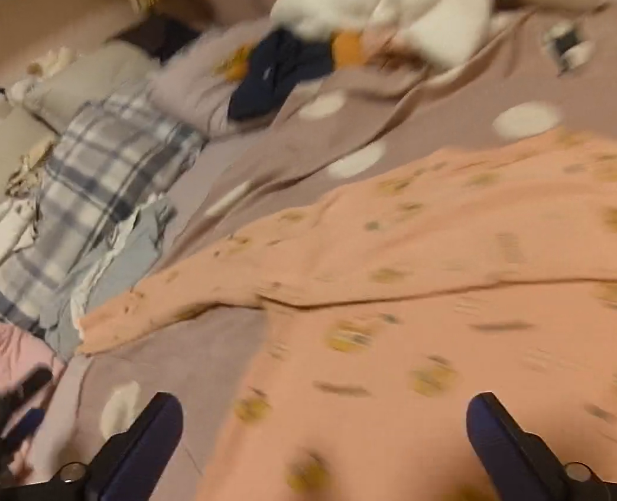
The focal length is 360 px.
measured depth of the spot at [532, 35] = 35.3 cm.
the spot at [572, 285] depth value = 16.6 cm.
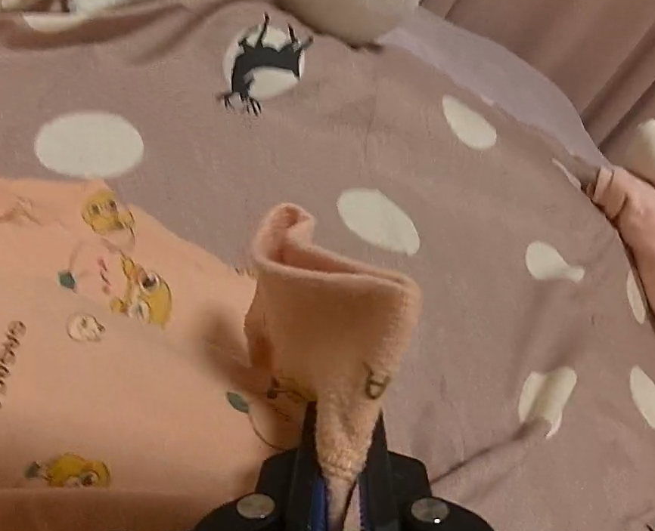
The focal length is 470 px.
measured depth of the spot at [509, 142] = 44.0 cm.
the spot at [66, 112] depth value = 24.7 cm.
